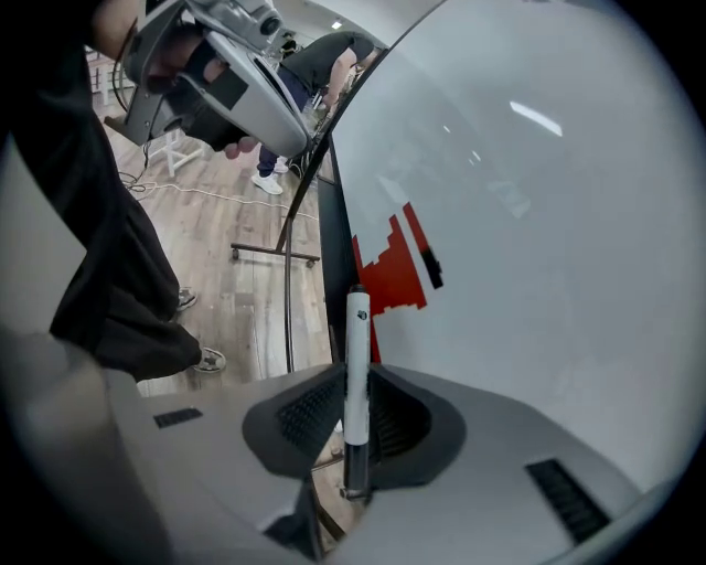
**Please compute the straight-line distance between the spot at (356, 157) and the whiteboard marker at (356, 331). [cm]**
30.6 centimeters.

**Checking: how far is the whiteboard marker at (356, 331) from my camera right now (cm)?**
11.9 centimeters.

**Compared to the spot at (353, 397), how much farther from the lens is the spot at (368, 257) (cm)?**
10.1 centimeters.

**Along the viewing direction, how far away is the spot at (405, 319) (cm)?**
14.9 centimeters.

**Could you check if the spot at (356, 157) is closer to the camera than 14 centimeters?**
No.

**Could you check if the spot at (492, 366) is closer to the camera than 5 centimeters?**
No.

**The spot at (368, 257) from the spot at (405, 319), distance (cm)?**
9.1 centimeters.

